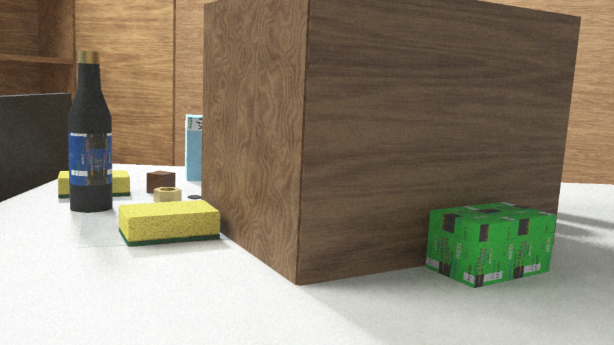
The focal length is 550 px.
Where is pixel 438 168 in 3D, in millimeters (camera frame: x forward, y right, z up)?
(621, 148, 5)

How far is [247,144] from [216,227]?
0.405ft

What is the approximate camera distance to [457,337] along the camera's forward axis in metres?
0.455

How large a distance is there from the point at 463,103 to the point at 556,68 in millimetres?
162

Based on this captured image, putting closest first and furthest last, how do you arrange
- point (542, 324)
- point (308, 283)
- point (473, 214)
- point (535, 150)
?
1. point (542, 324)
2. point (308, 283)
3. point (473, 214)
4. point (535, 150)

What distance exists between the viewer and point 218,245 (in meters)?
0.677

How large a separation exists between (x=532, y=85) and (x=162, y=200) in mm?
564

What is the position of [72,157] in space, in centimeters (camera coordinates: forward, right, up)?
(79.4, -33.7, 2.2)

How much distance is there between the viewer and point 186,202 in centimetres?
74.0

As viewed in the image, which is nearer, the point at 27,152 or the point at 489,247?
the point at 489,247

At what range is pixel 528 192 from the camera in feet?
2.310

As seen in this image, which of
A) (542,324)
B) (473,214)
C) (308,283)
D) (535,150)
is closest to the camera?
(542,324)

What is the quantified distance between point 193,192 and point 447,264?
1.727ft

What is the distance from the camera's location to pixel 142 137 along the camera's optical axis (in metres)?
1.822

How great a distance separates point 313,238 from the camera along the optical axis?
553 mm

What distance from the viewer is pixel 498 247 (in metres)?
0.580

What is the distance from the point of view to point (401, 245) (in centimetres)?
61.2

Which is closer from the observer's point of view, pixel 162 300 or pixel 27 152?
pixel 162 300

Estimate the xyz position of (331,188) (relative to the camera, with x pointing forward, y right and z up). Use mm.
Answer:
(553, 24, -16)

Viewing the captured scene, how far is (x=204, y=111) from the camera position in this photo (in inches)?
30.26

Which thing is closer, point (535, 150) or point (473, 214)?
point (473, 214)

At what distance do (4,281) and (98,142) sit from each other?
11.90 inches

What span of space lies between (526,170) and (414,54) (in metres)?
0.236
